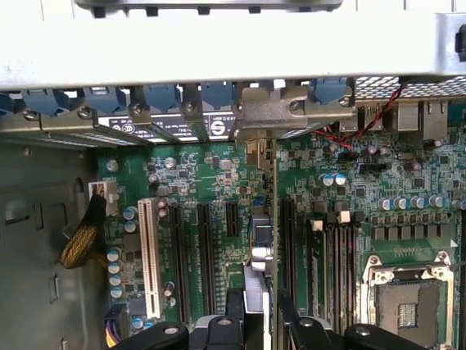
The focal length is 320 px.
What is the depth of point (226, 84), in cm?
11.1
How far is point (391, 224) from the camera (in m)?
0.247
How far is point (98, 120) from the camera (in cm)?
12.6
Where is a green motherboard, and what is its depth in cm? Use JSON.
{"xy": [201, 181], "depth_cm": 23.8}
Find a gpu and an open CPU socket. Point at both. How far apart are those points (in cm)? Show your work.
Gpu: at (260, 246), depth ≈ 14.5 cm
Open CPU socket: at (406, 308), depth ≈ 25.4 cm
Difference in the image plane ≈ 14.1 cm
Depth difference = 25.4 - 14.5 = 10.9 cm
Straight-line distance = √(difference in the image plane² + depth difference²) = √(14.1² + 10.9²) = 17.8 cm
